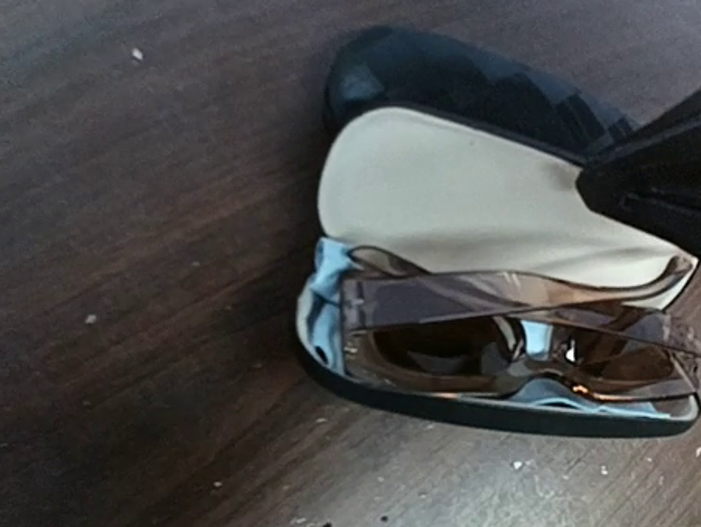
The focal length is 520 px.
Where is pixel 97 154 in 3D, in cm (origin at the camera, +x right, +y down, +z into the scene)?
(-9.9, -4.2, 18.6)

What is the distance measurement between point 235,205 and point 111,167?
0.171 feet

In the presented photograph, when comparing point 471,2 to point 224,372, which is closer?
point 224,372

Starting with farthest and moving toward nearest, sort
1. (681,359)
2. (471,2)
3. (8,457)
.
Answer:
(471,2), (681,359), (8,457)

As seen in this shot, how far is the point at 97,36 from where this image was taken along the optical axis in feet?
0.661

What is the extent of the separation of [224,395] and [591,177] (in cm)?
14.0

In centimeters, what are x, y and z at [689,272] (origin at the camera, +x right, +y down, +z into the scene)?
(14.2, 0.3, 18.8)

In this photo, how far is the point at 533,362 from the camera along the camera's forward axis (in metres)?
0.161

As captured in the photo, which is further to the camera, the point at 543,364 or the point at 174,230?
the point at 174,230

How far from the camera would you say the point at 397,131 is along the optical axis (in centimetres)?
15.7

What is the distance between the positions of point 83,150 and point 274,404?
0.401 ft

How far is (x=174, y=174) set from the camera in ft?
0.627

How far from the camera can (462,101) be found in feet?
0.609

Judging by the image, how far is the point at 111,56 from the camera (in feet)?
0.657

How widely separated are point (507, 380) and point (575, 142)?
0.102 meters

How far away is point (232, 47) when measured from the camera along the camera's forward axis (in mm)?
214

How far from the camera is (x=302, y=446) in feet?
0.563
